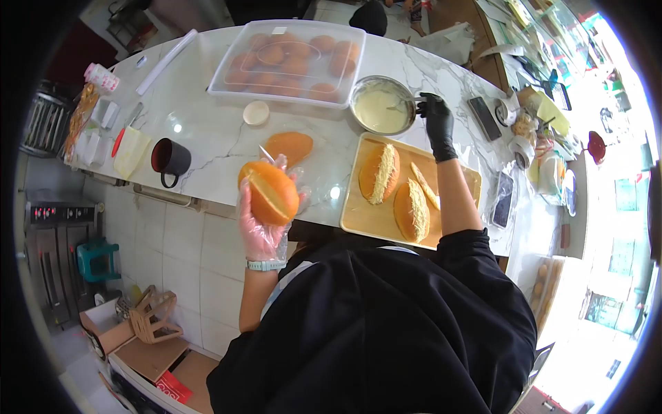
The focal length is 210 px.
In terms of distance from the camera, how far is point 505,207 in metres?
0.493

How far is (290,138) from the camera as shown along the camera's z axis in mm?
453

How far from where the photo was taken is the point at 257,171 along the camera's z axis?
0.330m

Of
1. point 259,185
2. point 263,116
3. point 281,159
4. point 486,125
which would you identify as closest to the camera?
point 259,185

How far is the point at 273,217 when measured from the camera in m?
0.331

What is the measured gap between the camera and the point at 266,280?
0.346 metres

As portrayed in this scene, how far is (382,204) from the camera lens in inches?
18.66

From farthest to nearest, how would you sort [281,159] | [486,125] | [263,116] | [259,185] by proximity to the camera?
[486,125] → [263,116] → [281,159] → [259,185]

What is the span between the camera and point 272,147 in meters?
0.447

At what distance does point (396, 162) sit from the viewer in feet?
1.473

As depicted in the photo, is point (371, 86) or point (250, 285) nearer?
point (250, 285)

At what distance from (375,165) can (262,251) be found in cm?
28.4

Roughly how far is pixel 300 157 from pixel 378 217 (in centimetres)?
22.4

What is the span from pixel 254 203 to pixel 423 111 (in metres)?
0.376

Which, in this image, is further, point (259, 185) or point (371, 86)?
point (371, 86)

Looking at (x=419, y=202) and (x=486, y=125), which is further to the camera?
(x=486, y=125)

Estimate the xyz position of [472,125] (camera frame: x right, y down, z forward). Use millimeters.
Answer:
(394, -260, 501)

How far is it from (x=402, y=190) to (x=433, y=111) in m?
0.186

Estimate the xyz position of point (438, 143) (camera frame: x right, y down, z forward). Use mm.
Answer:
(190, -132, 358)

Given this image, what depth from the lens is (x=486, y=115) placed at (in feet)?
1.612

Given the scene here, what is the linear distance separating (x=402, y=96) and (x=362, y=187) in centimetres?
24.9

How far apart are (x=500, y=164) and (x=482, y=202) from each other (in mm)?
151

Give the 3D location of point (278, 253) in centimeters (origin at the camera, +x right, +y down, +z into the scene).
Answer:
(-10.5, 7.0, 35.5)
